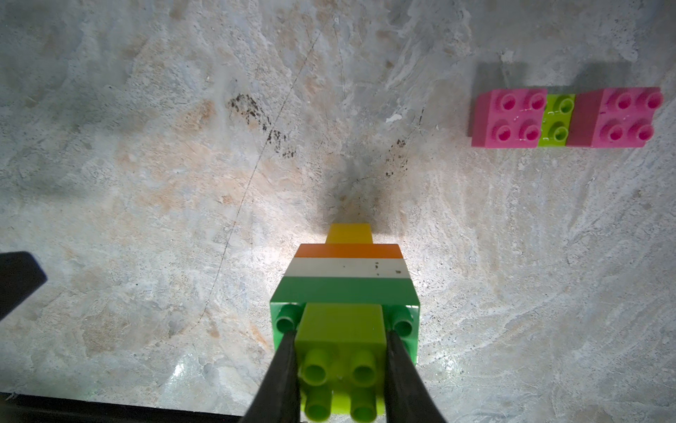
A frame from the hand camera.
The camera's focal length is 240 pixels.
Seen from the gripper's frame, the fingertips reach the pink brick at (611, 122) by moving 15.9cm right, 6.7cm up and 8.8cm forward.
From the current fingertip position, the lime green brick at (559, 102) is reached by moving 13.9cm right, 7.7cm up and 10.6cm forward.
